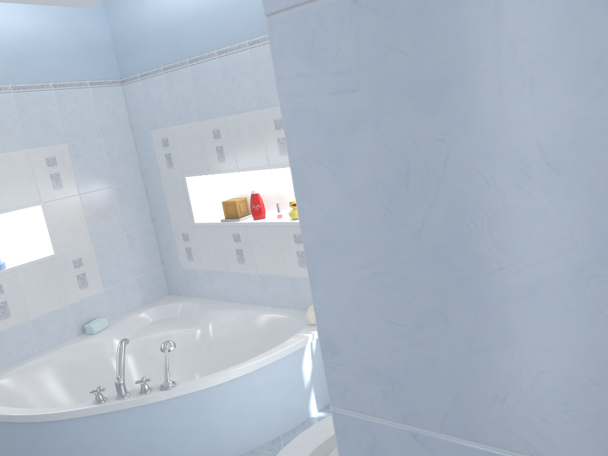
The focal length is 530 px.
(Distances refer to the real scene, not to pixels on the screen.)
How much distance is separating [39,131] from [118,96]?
2.07ft

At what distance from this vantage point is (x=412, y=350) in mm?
402

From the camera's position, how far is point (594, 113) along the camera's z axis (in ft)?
0.95

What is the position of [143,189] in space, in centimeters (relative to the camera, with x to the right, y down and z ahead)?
(-116, -28, 382)

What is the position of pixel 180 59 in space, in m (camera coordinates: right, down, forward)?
(-0.77, -1.05, 3.27)

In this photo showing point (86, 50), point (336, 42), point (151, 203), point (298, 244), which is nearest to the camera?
point (336, 42)

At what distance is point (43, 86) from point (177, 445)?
228 cm

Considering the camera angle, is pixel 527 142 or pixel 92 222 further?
pixel 92 222

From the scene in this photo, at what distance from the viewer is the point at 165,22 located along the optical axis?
3264mm

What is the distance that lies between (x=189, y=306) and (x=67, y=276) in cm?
82

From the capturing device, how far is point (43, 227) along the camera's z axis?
3.29 meters

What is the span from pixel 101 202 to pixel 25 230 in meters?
0.49

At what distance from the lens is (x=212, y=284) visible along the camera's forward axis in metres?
3.66

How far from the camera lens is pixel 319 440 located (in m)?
1.25

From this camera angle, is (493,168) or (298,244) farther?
(298,244)

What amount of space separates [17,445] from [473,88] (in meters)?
2.91

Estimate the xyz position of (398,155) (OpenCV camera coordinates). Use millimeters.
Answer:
(66, -51, 367)

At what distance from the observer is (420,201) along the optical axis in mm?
366

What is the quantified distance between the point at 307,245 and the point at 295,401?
8.28ft

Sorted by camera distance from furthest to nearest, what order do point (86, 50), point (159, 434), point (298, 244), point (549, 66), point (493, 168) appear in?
point (86, 50) > point (298, 244) > point (159, 434) > point (493, 168) > point (549, 66)

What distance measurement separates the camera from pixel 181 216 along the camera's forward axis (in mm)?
3667

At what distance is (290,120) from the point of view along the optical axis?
1.36 ft

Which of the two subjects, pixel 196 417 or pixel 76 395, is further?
pixel 76 395
